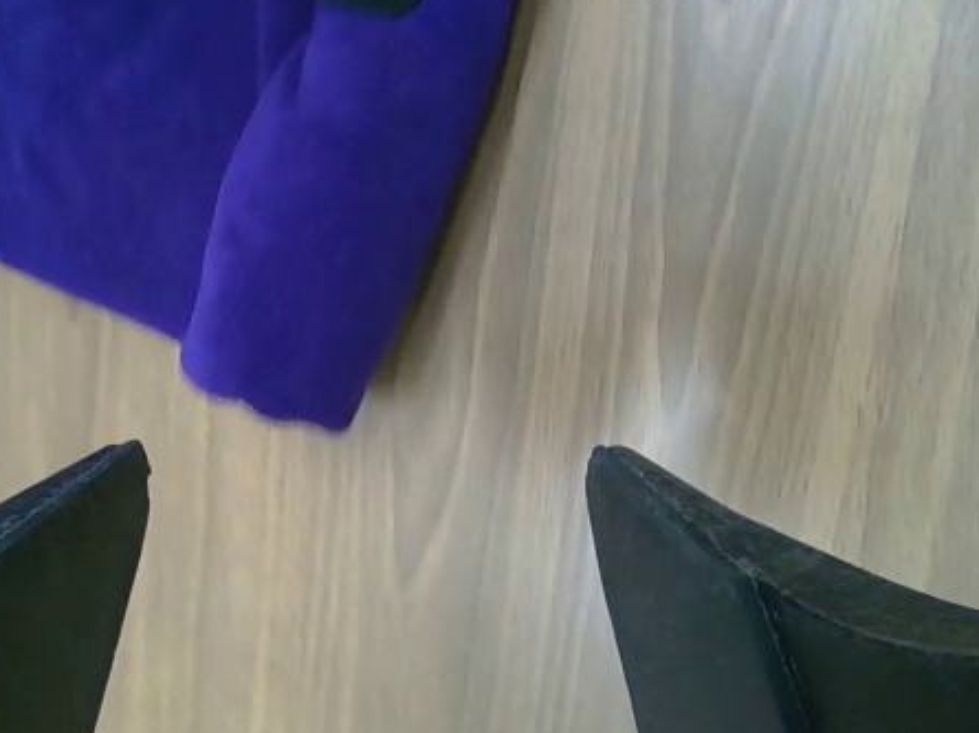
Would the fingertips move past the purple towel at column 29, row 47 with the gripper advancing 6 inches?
No
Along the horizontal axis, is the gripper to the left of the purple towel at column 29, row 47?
No
